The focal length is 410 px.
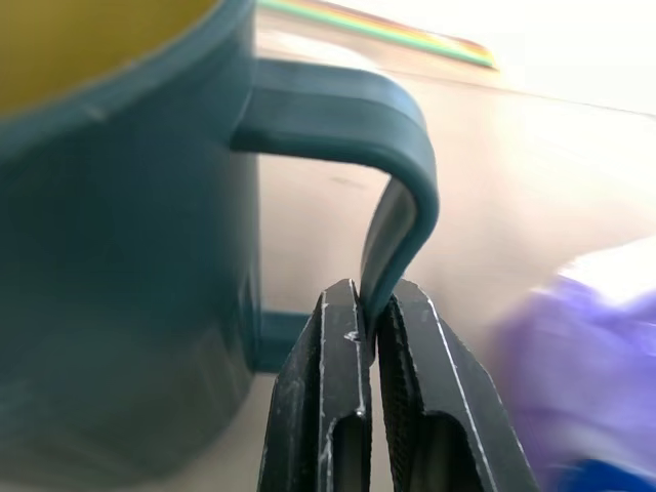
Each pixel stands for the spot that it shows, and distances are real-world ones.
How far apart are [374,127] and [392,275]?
1.03 inches

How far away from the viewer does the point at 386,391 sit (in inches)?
2.93

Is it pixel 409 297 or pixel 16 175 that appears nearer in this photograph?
pixel 16 175

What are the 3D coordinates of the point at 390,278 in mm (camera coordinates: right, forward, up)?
(12, 73, -6)

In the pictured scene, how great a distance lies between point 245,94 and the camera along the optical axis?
0.062 meters

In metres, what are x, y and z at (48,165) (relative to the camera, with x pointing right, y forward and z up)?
(-0.035, 0.051, 0.010)

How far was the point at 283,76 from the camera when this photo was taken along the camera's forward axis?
0.067 meters

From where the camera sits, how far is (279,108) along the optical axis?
0.062 m

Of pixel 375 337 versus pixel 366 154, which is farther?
pixel 375 337

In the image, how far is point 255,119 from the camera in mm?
60

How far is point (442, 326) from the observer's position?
0.072 meters

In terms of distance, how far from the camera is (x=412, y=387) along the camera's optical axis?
63mm

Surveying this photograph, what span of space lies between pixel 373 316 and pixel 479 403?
0.025 meters

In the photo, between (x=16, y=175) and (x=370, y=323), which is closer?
(x=16, y=175)

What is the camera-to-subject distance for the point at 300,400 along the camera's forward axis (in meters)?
0.061

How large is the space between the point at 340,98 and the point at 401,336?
4.1 centimetres

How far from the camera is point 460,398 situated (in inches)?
2.40

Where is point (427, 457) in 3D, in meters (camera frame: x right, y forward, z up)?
(0.016, 0.062, -0.033)

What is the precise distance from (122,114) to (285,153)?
2.2cm
